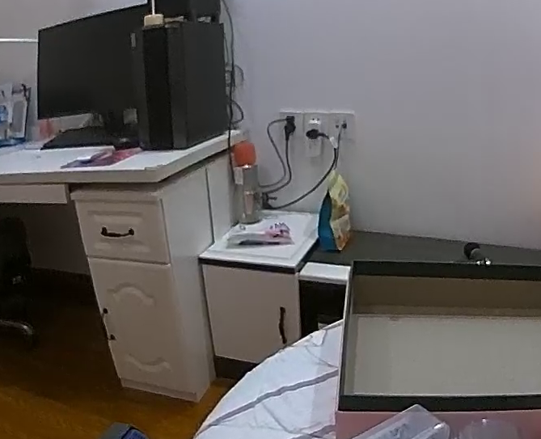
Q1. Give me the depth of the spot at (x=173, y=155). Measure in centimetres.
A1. Around 132.3 centimetres.

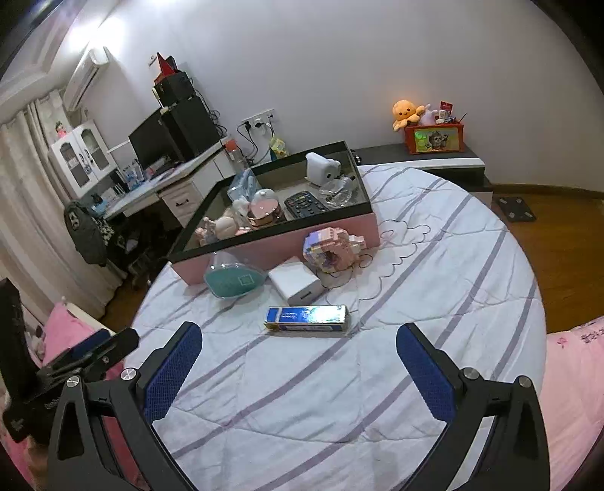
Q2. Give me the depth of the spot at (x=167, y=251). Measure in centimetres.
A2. Around 191.6 centimetres.

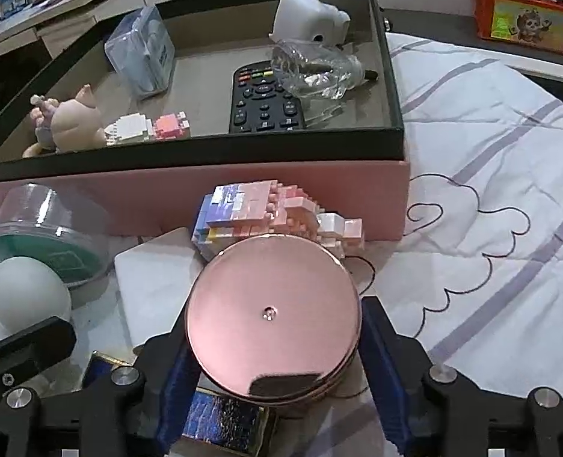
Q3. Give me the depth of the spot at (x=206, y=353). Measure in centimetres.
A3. Around 8.6 centimetres.

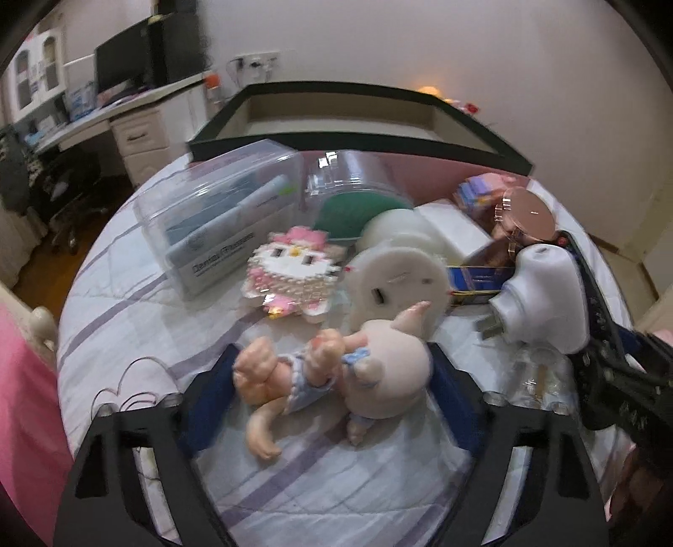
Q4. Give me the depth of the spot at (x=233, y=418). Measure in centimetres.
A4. Around 9.1 centimetres.

